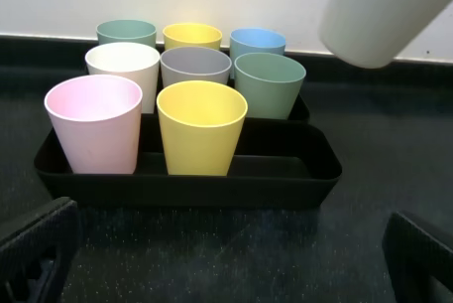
Measured from the fingertips in the gripper frame, the white cup at 390,0 lies 0.091 m to the right, 0.057 m up and 0.129 m forward.
To grasp the tray at 187,184, the jaws have to slide left.
Depth-wise, along the approach, the tray at 187,184 lies in front of the fingers by 0.141 m.
